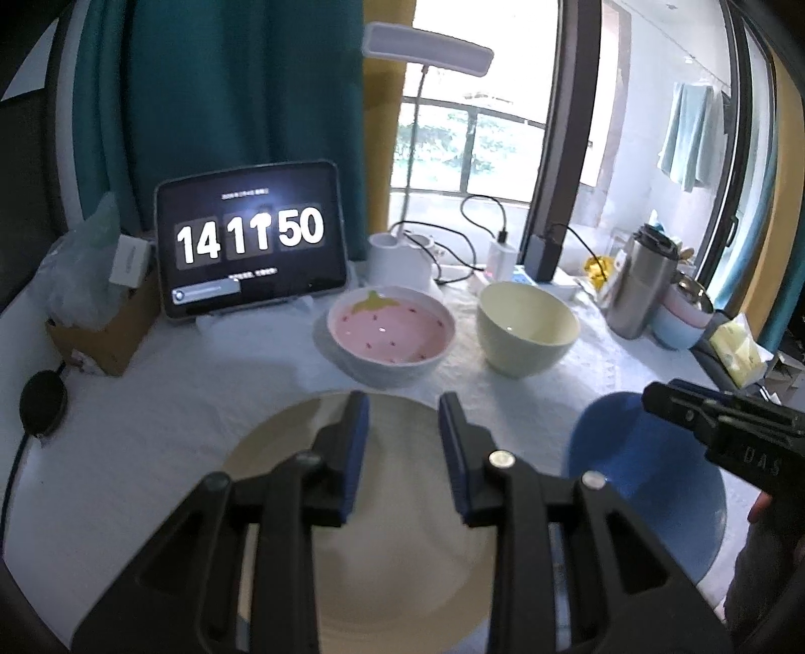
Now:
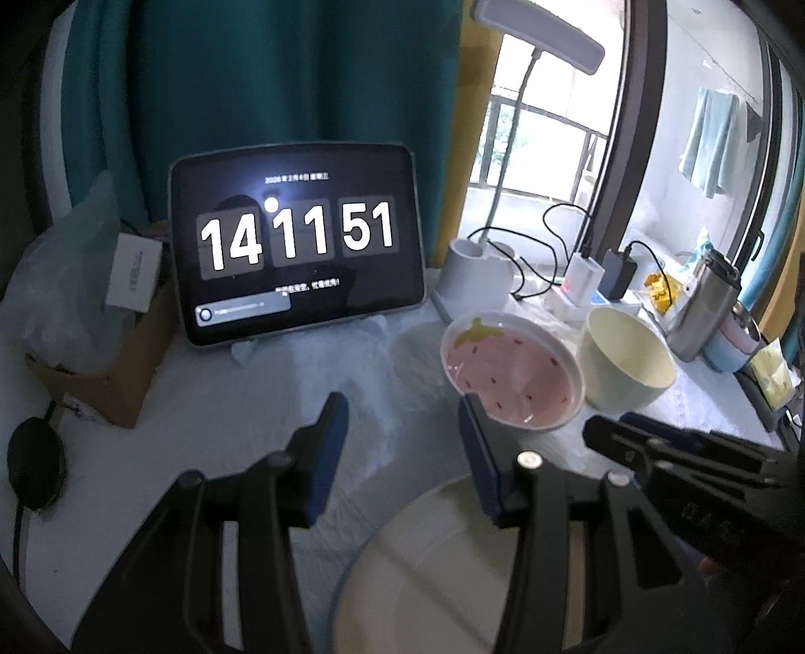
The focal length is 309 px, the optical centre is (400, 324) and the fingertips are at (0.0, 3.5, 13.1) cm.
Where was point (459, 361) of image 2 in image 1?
[359, 326]
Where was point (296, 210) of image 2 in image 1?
[244, 217]
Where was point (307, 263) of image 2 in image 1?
[253, 257]
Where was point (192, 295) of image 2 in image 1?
[170, 281]
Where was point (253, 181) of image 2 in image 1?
[213, 197]
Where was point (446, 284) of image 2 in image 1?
[369, 272]
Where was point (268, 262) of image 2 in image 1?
[224, 257]
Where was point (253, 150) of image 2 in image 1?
[213, 175]
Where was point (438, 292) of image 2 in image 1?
[364, 279]
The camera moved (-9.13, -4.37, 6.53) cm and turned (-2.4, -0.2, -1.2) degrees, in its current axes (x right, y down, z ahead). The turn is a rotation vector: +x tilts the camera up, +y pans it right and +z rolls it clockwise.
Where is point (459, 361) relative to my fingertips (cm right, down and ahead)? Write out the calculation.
Match in image 1: (359, 326)
Lens distortion: small
With the camera's turn undone = (359, 326) rotated by (2.4, 0.2, 1.2) degrees = (360, 312)
Disparity in x = 360 - 459 = -99 px
Pixels from centre = 360 - 400 = -40 px
Depth = (focal length * move right - pixels from centre * move ahead) / disparity = (309 * (-9.13) - (-40) * 6.53) / (-99) = (-2821.17 - (-261.2)) / (-99) = -2559.97 / (-99) = 25.9 cm
Right of the camera ~ 5.1 cm
Down from the camera ~ 3.1 cm
From the fingertips = (right, down, depth) - fingertips = (5.1, 3.1, 25.9) - (0.0, 3.5, 13.1) = (5.1, -0.4, 12.8) cm
If I closed now, would that point be between the fingertips? no
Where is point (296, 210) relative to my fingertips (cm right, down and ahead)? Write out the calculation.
Match in image 1: (244, 217)
Lens distortion: too large to triangulate
Depth ~ 25.5 cm
Right of the camera ~ -9.4 cm
Down from the camera ~ -10.3 cm
From the fingertips = (right, down, depth) - fingertips = (-9.4, -10.3, 25.5) - (0.0, 3.5, 13.1) = (-9.4, -13.8, 12.4) cm
If I closed now, would that point be between the fingertips? no
